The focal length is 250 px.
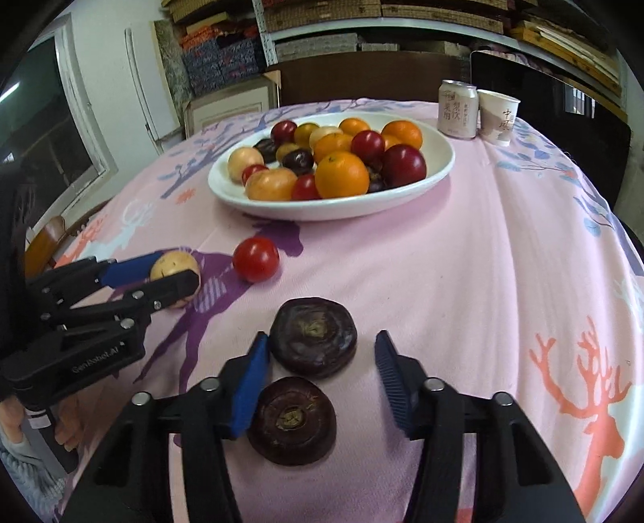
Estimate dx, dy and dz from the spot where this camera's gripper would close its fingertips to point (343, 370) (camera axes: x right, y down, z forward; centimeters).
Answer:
(0.9, 1.2, -1.0)

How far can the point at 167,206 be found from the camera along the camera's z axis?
27.4 centimetres

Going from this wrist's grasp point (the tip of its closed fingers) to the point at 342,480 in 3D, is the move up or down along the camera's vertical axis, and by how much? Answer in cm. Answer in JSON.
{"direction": "down", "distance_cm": 5.5}

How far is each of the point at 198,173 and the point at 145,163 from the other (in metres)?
1.171

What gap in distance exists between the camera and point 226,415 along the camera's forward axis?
6.6cm

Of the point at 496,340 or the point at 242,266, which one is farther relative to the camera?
the point at 242,266

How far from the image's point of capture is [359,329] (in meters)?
0.134

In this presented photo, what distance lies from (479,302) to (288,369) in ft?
0.379

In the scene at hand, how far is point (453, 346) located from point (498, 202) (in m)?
0.160

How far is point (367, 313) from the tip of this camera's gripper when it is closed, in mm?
30

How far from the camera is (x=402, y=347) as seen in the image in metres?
0.122

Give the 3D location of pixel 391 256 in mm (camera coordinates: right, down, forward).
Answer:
(46, -13, 165)

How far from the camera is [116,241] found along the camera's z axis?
0.247 m

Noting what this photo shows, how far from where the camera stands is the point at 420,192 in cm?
16.3

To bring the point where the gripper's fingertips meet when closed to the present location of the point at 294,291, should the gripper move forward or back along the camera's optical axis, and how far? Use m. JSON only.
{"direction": "forward", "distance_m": 0.028}

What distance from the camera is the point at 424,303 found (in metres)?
0.137

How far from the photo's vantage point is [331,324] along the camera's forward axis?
0.382 ft

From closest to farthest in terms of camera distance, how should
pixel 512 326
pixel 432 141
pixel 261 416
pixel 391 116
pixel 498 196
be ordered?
pixel 261 416
pixel 512 326
pixel 498 196
pixel 432 141
pixel 391 116

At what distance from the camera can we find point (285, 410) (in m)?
0.093

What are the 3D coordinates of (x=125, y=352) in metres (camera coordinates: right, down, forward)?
(-0.088, 0.035, 0.080)

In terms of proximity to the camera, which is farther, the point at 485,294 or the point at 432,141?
the point at 432,141

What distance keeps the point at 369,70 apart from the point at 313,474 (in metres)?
1.215

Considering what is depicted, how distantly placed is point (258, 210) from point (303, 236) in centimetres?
4.1

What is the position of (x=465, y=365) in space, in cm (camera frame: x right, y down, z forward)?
(7.3, 4.7, 10.7)

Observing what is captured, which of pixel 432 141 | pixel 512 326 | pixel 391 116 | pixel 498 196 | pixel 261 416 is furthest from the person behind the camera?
pixel 391 116

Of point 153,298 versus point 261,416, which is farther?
point 153,298

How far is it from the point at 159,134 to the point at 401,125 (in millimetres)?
1482
